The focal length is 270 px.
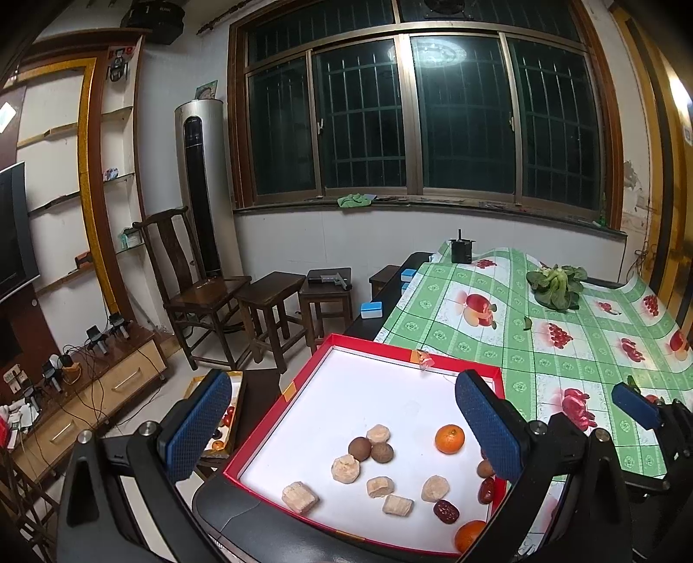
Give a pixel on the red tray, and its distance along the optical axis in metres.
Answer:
(277, 427), 0.279 metres

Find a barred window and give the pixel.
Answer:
(416, 117)

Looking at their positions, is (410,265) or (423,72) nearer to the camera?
(410,265)

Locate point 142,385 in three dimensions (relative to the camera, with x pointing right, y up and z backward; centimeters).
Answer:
(-117.7, -53.7, -116.6)

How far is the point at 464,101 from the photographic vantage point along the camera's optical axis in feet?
3.821

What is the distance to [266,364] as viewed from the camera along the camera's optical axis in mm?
1520

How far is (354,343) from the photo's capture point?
0.393 meters

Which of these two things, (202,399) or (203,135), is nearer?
(202,399)

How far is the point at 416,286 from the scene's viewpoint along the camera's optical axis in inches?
20.99

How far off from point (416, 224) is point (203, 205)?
1.320 meters

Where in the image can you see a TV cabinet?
(87, 390)

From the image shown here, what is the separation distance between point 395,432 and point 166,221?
1573 mm

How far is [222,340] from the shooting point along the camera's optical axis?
133.9 cm

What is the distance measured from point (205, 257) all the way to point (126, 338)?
30.27 inches

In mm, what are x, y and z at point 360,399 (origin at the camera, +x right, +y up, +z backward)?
(21, -134, -319)

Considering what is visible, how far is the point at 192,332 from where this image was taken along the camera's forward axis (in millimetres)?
1754

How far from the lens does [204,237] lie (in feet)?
5.163

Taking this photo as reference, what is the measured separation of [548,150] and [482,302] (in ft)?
4.678

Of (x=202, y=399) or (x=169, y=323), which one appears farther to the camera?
(x=169, y=323)

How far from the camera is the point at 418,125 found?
1.279 m
